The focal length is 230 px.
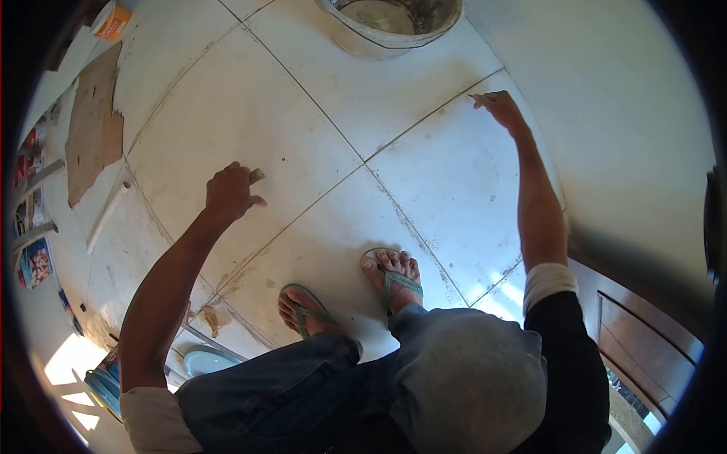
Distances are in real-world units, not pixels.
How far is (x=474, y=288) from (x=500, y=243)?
0.478 ft

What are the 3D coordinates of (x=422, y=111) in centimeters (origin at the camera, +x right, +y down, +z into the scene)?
(12.0, -24.9, 46.0)

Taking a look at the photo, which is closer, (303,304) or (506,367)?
(506,367)

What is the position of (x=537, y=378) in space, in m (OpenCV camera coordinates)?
(0.105, 0.095, 0.091)

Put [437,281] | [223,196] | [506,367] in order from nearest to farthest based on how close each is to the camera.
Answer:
[506,367], [223,196], [437,281]

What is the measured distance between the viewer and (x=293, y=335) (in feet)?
1.865

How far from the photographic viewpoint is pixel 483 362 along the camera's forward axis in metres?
0.109

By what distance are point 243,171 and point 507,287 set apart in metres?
0.762

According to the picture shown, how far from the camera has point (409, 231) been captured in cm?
52.5

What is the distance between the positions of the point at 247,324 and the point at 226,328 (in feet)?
0.263

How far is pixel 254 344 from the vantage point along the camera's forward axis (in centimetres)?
55.7

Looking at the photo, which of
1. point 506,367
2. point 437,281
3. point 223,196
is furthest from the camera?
point 437,281

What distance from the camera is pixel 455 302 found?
1.957ft

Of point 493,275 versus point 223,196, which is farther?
point 493,275

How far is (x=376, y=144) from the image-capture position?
1.539 feet

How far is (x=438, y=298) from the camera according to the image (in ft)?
1.918

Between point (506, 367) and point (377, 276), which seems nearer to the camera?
point (506, 367)

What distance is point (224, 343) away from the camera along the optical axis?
0.544 m

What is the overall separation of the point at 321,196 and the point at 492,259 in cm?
48.2

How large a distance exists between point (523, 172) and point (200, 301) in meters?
0.835

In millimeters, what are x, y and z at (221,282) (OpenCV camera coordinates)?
(-375, 147, 500)

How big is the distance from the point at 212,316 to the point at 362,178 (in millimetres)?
556

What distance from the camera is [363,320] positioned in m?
0.566
